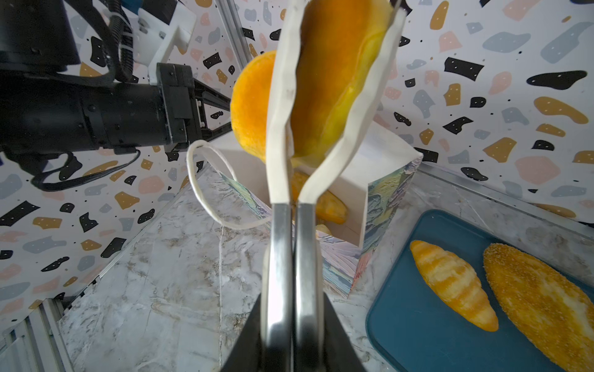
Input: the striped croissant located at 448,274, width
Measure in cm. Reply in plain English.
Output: The striped croissant located at 448,274 measures 6.5 centimetres across.
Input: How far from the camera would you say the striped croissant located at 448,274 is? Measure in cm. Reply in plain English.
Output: The distance between the lens and the striped croissant located at 448,274 is 31.8 centimetres.
